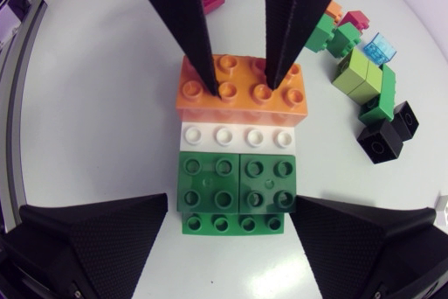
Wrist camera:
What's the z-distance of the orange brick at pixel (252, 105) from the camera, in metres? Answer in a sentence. Measured from the camera, the orange brick at pixel (252, 105) is 0.089 metres away.
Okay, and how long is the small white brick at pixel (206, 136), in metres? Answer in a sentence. Taking its longest dimension, the small white brick at pixel (206, 136) measures about 0.060 metres.
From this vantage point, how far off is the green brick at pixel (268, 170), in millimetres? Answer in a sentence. The range from the camera to the green brick at pixel (268, 170) is 101 millimetres.
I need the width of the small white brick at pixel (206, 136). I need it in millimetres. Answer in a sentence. From the image, the width of the small white brick at pixel (206, 136) is estimated at 15 millimetres.
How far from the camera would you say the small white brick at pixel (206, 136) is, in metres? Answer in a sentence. From where the picture was taken, the small white brick at pixel (206, 136) is about 0.102 metres away.
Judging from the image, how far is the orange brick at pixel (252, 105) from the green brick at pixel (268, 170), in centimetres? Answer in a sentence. Measured in 3D, the distance from the orange brick at pixel (252, 105) to the green brick at pixel (268, 170) is 3.5 centimetres.
